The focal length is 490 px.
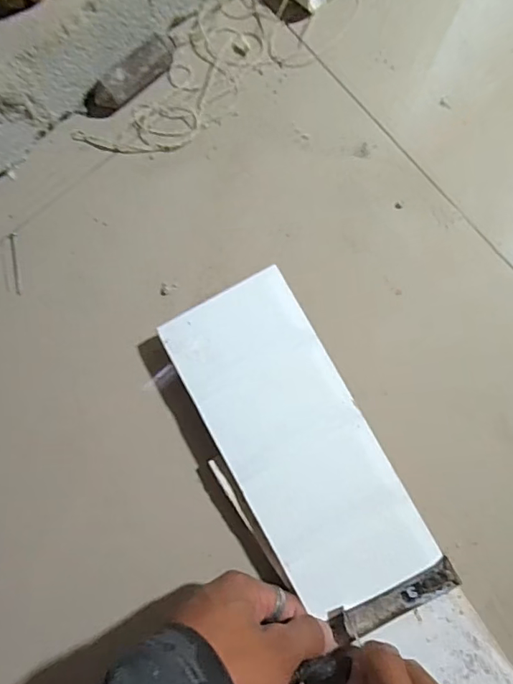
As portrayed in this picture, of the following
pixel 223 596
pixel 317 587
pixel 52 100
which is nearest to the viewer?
pixel 223 596

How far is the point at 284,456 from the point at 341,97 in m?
0.28

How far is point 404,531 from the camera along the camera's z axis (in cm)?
32.9

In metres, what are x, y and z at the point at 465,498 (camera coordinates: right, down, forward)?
(0.151, 0.113, 0.352)

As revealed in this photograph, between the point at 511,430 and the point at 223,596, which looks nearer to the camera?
the point at 223,596

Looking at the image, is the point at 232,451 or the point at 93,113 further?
the point at 93,113

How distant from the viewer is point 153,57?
0.38 meters

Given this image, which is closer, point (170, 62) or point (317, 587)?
point (317, 587)

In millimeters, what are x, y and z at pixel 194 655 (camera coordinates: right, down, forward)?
(-30, 152, 237)

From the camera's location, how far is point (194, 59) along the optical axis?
39.7 centimetres

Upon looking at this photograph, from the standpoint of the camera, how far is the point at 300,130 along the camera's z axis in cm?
38.6

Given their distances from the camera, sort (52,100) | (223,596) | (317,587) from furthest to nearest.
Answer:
(52,100)
(317,587)
(223,596)

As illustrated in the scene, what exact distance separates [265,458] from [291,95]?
0.29 meters

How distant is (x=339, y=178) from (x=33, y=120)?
0.24m

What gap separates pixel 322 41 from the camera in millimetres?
395

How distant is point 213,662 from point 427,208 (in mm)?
331

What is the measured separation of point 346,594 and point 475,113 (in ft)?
1.23

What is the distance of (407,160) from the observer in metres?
0.38

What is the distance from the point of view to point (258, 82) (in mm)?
392

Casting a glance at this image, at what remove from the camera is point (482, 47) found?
1.286 ft

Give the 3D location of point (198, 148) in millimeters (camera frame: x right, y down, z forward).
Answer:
(-47, -155, 389)

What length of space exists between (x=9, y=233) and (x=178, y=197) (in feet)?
0.45

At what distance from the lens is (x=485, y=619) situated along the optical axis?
0.34 m
